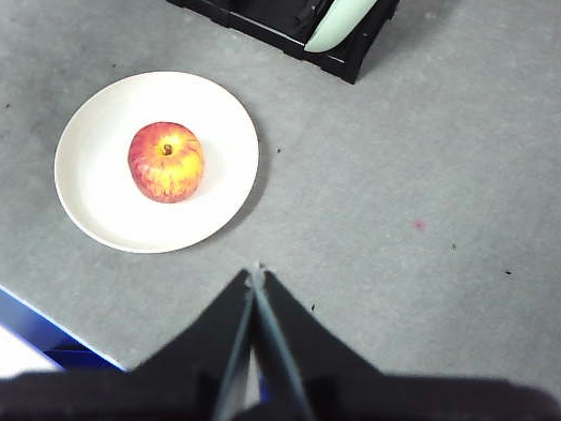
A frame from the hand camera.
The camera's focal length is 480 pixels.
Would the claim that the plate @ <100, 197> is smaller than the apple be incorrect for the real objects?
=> Yes
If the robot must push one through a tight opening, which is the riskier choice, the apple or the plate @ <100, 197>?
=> The plate
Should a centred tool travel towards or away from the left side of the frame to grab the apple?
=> Towards
